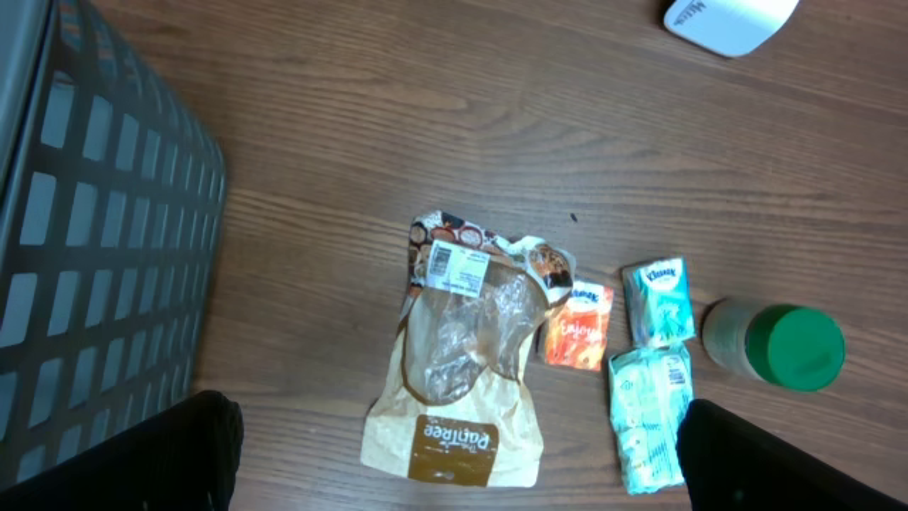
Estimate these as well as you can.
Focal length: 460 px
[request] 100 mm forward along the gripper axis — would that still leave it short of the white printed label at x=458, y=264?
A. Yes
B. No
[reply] A
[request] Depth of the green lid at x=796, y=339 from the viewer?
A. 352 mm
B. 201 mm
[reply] A
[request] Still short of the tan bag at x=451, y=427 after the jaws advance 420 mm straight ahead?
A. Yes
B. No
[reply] B
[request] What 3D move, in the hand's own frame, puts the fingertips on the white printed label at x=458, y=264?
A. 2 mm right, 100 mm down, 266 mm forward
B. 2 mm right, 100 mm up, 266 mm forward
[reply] A
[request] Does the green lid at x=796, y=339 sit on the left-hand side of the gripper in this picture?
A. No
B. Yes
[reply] A
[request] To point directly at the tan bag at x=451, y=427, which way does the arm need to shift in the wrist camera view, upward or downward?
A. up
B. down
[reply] B
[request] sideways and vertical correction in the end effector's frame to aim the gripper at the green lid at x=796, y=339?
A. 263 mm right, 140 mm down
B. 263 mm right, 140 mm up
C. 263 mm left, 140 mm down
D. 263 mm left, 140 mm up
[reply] A
